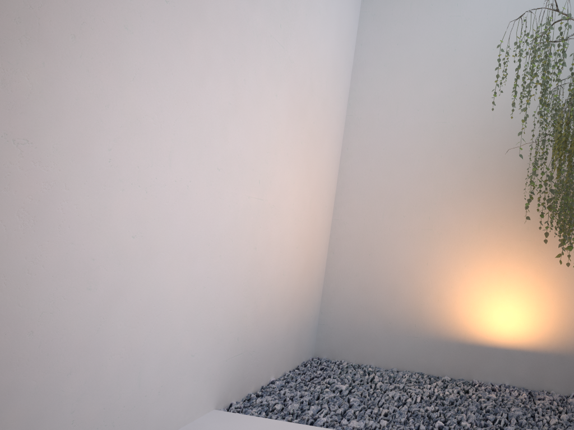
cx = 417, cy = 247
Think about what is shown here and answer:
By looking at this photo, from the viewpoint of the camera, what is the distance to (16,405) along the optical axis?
1.36 m

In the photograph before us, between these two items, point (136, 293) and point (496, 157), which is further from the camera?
point (496, 157)

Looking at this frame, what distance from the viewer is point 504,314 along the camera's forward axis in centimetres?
372

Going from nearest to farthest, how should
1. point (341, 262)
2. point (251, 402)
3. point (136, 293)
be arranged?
1. point (136, 293)
2. point (251, 402)
3. point (341, 262)

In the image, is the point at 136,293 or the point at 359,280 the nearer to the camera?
the point at 136,293

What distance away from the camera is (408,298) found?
382 cm

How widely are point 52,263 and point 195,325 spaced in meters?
0.83

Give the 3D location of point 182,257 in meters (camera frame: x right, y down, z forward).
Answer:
(-1.02, 0.04, 2.03)

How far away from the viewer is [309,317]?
3685 millimetres

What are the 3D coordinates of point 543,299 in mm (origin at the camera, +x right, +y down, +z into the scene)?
(976, 415, 3686)

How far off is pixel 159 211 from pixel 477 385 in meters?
2.59

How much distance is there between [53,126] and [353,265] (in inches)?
104

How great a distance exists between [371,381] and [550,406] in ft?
4.18

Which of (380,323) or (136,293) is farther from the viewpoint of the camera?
(380,323)

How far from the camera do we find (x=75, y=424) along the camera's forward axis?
5.17 feet

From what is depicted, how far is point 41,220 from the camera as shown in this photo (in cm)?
136

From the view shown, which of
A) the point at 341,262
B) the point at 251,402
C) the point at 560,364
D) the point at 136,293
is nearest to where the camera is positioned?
the point at 136,293

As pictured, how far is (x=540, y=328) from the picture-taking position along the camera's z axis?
3.68m

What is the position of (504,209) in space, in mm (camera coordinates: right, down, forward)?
(666, -300, 3747)

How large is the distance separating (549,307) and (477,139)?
145 centimetres

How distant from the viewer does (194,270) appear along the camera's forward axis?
6.96 ft

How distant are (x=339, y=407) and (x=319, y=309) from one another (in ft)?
4.00

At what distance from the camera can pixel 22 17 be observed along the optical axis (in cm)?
124
